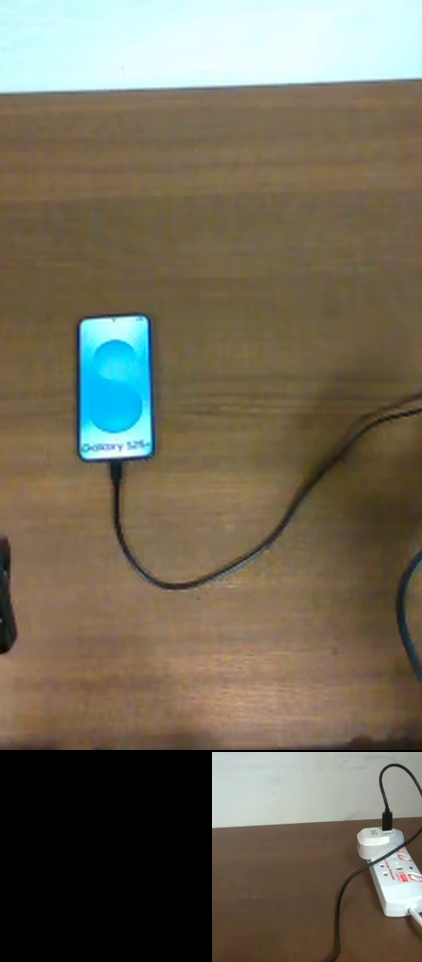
What distance is pixel 242,767 from the camera at? I need it in m. Round it. Roughly 0.59 m
The adapter at 375,842 is how far from the camera? I need it in m. Round it. Roughly 0.43 m
Farther one, the strip at 402,882 or pixel 313,802? Pixel 313,802
